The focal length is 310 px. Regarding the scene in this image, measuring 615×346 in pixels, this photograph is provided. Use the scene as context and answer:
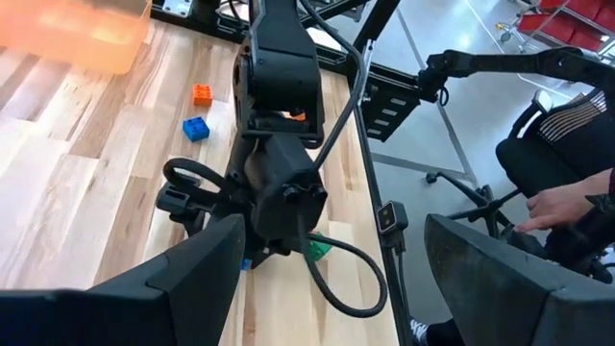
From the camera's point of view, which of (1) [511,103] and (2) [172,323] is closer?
(2) [172,323]

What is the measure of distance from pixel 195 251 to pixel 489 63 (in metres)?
0.743

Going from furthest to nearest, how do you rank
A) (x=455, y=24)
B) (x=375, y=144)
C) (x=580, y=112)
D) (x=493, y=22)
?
(x=493, y=22), (x=455, y=24), (x=375, y=144), (x=580, y=112)

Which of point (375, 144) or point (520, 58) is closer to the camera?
point (520, 58)

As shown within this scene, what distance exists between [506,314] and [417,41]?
3606 mm

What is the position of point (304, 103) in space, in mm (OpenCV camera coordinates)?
(-5, -67, 288)

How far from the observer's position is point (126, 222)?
0.403 meters

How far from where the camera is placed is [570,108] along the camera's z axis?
1.527 meters

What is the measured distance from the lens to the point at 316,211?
27.2cm

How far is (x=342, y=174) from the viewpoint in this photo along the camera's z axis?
23.52 inches

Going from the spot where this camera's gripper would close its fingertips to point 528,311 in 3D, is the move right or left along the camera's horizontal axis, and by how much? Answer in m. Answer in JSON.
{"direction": "right", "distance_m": 0.035}

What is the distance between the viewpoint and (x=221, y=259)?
0.084 meters

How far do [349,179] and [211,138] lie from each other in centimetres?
26.0

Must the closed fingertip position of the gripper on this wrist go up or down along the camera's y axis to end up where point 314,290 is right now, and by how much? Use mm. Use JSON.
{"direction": "down", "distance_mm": 146}

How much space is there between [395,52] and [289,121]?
9.593 feet

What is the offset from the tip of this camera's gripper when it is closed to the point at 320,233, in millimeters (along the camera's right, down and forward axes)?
(7, 73, 391)

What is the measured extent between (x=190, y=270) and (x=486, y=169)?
262.2 cm

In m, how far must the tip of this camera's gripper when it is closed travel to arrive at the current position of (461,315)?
0.045

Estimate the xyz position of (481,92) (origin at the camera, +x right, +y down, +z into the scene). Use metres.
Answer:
(1.721, -0.829, 3.088)

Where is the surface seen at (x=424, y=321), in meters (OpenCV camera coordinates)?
(0.519, 0.659, 1.401)

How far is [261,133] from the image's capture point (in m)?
0.271

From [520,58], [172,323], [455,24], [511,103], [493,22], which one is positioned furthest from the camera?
[493,22]

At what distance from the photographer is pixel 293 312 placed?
420mm

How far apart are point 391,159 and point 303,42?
5.760ft

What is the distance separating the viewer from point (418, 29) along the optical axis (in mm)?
3405

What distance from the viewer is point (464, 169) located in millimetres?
2213
